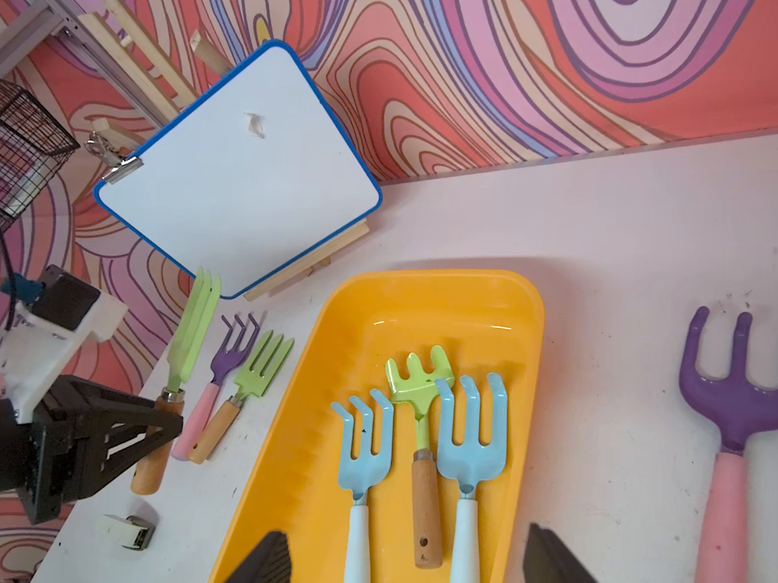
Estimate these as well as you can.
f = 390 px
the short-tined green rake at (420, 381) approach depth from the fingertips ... 0.28 m
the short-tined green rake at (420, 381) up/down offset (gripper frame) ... down: 0.14 m
